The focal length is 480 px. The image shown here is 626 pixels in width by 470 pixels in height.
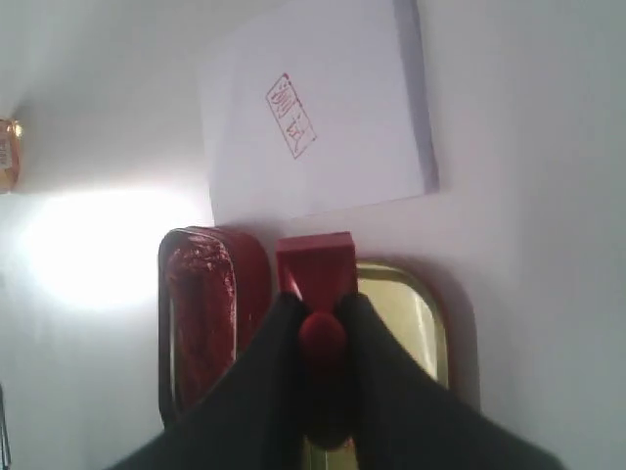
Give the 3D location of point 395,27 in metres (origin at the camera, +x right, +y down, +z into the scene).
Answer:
(0.035, -0.078, 0.201)

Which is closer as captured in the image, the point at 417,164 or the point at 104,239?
the point at 417,164

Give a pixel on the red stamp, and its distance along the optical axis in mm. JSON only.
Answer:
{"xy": [315, 269], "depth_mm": 112}

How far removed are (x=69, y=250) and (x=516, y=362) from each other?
41.1 centimetres

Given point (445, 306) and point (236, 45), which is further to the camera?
point (236, 45)

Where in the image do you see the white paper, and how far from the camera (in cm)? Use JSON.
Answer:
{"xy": [323, 128], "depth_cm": 22.8}

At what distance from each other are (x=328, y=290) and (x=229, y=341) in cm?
16.6

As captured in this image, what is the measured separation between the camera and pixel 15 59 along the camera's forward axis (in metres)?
0.559

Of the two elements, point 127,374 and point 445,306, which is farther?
point 127,374

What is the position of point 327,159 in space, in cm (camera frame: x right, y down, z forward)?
(0.8, -2.6, 22.6)

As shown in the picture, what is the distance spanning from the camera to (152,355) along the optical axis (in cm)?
33.8

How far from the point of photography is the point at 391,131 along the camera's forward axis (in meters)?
0.202

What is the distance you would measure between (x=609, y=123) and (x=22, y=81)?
0.583 m

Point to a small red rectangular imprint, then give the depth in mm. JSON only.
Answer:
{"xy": [290, 117], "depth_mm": 243}

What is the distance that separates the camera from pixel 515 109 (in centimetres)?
16.9

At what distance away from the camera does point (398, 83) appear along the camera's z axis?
0.200 m

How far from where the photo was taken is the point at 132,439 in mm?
362

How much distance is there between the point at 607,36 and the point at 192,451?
0.535 ft

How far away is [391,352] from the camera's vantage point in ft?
0.280

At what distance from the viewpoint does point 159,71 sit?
332 mm
